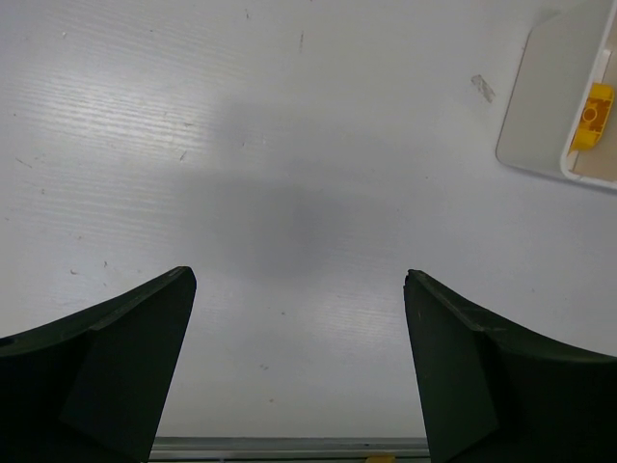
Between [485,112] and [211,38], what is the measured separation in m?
0.25

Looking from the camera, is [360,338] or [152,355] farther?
[360,338]

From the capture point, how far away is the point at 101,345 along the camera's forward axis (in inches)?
3.49

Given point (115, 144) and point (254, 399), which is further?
point (254, 399)

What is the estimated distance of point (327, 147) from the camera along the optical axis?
328mm

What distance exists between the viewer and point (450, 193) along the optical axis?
0.36 meters

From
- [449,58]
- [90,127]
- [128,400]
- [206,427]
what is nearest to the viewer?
[128,400]

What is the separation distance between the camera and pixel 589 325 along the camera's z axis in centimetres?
44.9

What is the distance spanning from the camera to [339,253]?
0.36 meters

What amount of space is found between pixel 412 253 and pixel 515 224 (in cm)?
11.8

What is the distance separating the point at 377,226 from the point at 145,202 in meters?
0.20

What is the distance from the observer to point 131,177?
0.30m

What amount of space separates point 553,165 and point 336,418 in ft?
1.04

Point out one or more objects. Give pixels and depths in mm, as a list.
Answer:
- tray (540, 106): 309 mm

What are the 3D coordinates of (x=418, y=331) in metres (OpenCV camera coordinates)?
(0.036, 0.031, 0.123)

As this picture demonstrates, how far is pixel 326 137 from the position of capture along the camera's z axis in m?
0.33

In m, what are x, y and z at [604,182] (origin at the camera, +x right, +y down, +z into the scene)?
(0.231, -0.041, 0.292)

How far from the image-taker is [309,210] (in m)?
0.34
